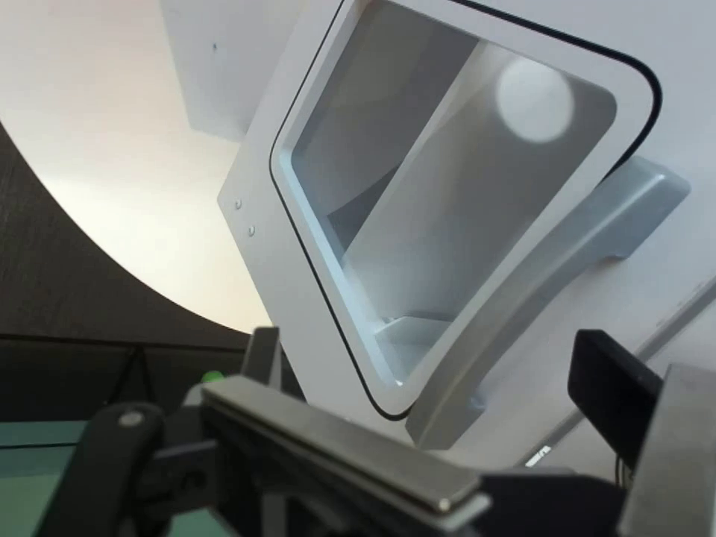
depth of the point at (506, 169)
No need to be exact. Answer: about 31cm
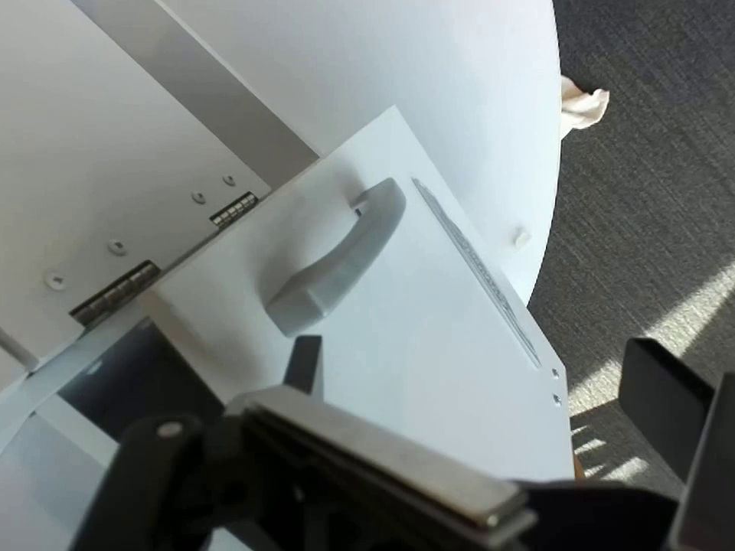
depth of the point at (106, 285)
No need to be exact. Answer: about 21cm
